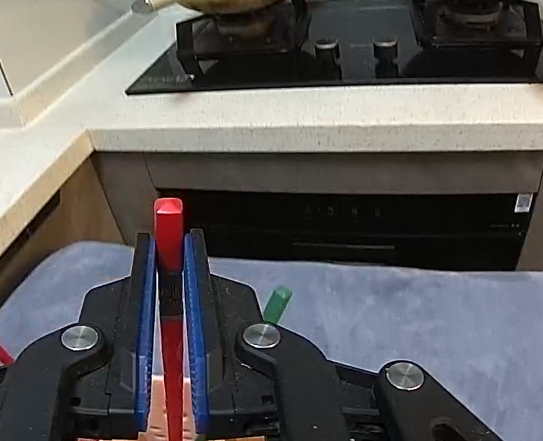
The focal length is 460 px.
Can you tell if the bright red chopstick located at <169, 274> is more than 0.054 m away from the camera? Yes.
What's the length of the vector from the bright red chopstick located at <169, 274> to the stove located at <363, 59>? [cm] 64.7 cm.
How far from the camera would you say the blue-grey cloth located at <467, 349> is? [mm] 374 mm.
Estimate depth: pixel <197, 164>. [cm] 66.1 cm.
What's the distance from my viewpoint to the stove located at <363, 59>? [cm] 68.3 cm.
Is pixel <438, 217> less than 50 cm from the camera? No.
